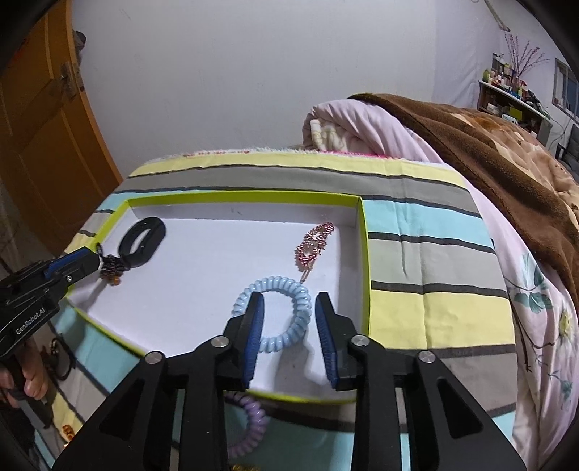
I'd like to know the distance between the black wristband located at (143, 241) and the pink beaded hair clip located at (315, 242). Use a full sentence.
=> The distance from the black wristband located at (143, 241) to the pink beaded hair clip located at (315, 242) is 16.7cm.
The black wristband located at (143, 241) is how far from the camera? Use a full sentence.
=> Looking through the camera, the black wristband located at (143, 241) is about 18.9cm away.
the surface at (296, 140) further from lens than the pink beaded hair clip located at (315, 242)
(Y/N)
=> Y
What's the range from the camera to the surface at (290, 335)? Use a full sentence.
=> The surface at (290, 335) has a depth from the camera of 13.3cm.
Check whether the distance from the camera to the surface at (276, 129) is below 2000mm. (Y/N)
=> Y
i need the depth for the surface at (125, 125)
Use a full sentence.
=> From where the picture was taken, the surface at (125, 125) is about 84.5cm away.
